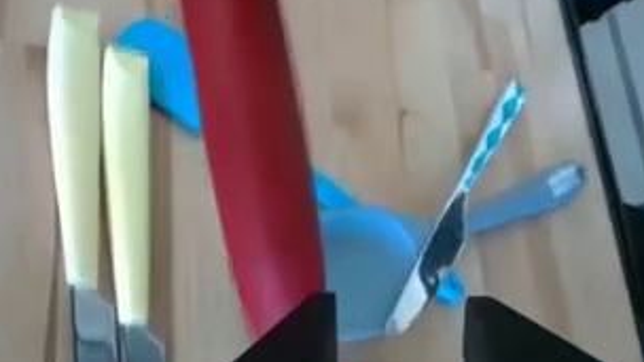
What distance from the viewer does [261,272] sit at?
124mm

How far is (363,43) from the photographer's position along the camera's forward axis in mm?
386

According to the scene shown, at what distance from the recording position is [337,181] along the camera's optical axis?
0.34m

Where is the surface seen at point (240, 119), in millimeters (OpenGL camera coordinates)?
(-14, 11, -122)

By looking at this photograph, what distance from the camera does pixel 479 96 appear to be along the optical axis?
43.0 cm

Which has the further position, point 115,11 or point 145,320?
point 115,11

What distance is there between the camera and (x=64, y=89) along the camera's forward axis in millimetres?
264

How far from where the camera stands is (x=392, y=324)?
0.991ft

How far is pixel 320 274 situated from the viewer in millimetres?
129

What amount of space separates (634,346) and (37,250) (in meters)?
0.36

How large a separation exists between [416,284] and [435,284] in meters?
0.02

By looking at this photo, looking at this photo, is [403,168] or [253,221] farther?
[403,168]

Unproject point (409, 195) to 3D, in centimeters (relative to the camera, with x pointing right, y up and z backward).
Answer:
(4.7, -0.8, -36.3)

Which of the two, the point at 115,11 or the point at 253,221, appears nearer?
the point at 253,221

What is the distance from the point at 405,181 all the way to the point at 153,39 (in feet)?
0.48

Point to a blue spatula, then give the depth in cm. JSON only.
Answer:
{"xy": [367, 248], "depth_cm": 30.9}

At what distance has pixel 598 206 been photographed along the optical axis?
463 millimetres

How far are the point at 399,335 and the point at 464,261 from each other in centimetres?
6.7
